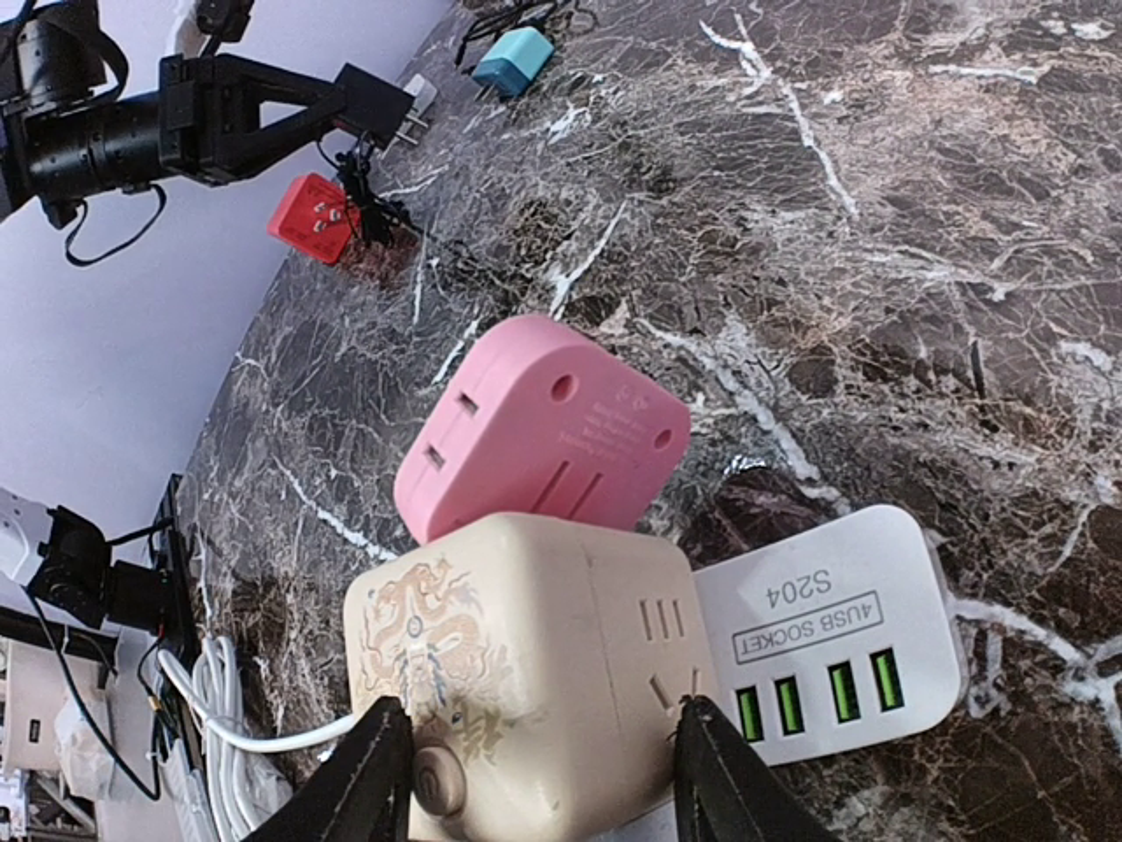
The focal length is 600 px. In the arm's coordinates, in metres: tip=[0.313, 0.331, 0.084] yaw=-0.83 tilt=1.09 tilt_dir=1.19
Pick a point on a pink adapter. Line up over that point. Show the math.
Pink adapter: pixel (544, 425)
Where the gripper would land: (546, 728)
Gap right in the image ≈ 0.000 m
Gap up in the image ≈ 0.058 m
Image right, in the arm's axes = (cos(yaw), sin(yaw)) = (cos(-0.83), sin(-0.83)) = (0.675, -0.738)
Image up, in the arm's axes = (-sin(yaw), cos(yaw)) = (0.738, 0.675)
Move = gap right · image right + gap up · image up = 0.000 · (0.675, -0.738) + 0.058 · (0.738, 0.675) = (0.043, 0.039) m
Goal = tip + move = (0.313, 0.331) + (0.043, 0.039) = (0.356, 0.370) m
Distance to move = √(0.043² + 0.039²) = 0.058 m
Lined up already (within 0.02 m)? 0.058 ≥ 0.02, so no
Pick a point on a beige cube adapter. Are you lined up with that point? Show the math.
Beige cube adapter: pixel (539, 644)
Where the gripper would land: (546, 728)
Gap right in the image ≈ 0.009 m
Gap up in the image ≈ 0.013 m
Image right, in the arm's axes = (cos(yaw), sin(yaw)) = (cos(-0.83), sin(-0.83)) = (0.675, -0.738)
Image up, in the arm's axes = (-sin(yaw), cos(yaw)) = (0.738, 0.675)
Move = gap right · image right + gap up · image up = 0.009 · (0.675, -0.738) + 0.013 · (0.738, 0.675) = (0.016, 0.002) m
Goal = tip + move = (0.313, 0.331) + (0.016, 0.002) = (0.329, 0.333) m
Distance to move = √(0.016² + 0.002²) = 0.016 m
Lined up (within 0.02 m)? 0.016 < 0.02, so yes
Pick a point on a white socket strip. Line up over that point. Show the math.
White socket strip: pixel (835, 641)
Where the gripper would land: (546, 728)
Gap right in the image ≈ 0.039 m
Gap up in the image ≈ 0.013 m
Image right, in the arm's axes = (cos(yaw), sin(yaw)) = (cos(-0.83), sin(-0.83)) = (0.675, -0.738)
Image up, in the arm's axes = (-sin(yaw), cos(yaw)) = (0.738, 0.675)
Move = gap right · image right + gap up · image up = 0.039 · (0.675, -0.738) + 0.013 · (0.738, 0.675) = (0.036, -0.020) m
Goal = tip + move = (0.313, 0.331) + (0.036, -0.020) = (0.349, 0.311) m
Distance to move = √(0.036² + (-0.020)²) = 0.041 m
Lined up already (within 0.02 m)? 0.041 ≥ 0.02, so no
